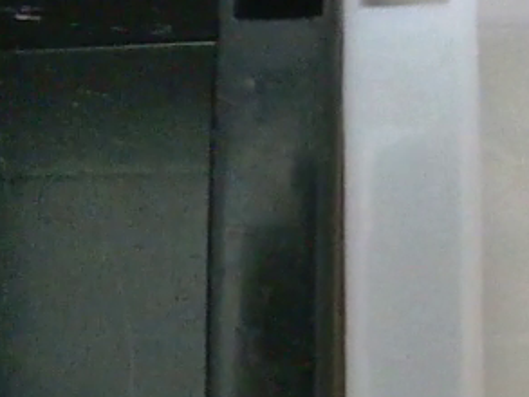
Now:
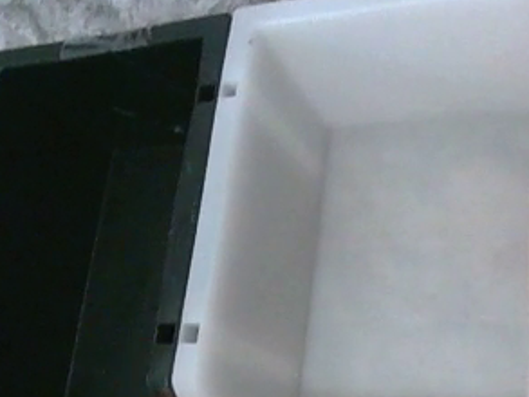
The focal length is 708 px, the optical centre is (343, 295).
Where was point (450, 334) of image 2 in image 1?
out of view
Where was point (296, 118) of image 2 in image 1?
out of view
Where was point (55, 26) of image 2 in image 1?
out of view
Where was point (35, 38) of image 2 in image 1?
out of view
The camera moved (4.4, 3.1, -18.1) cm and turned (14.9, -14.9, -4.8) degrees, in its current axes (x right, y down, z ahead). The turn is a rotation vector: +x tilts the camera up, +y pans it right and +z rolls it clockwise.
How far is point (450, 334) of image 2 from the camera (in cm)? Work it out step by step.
Match in image 1: out of view, so can't triangulate
Depth by eye ≈ 27.7 cm
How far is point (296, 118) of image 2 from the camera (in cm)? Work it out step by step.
Match in image 1: out of view, so can't triangulate
Depth by eye ≈ 28.5 cm
